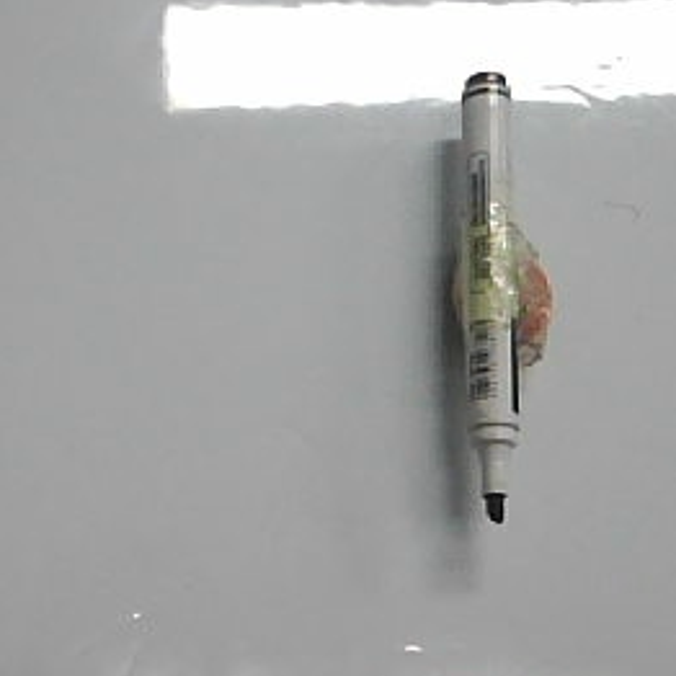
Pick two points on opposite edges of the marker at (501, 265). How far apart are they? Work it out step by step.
True size ≈ 13.2 cm
Endpoints: (501, 76), (501, 522)
Size in the image = 522 − 76 = 446 px
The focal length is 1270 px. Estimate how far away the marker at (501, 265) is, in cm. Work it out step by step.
Depth = focal length × true size / size in the image = 1270 × 13.2 / 446 = 37.6 cm
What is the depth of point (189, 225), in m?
0.378
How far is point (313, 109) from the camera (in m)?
0.393
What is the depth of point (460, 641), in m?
0.353
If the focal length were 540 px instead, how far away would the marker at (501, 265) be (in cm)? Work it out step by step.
Depth = focal length × true size / size in the image = 540 × 13.2 / 446 = 16.0 cm
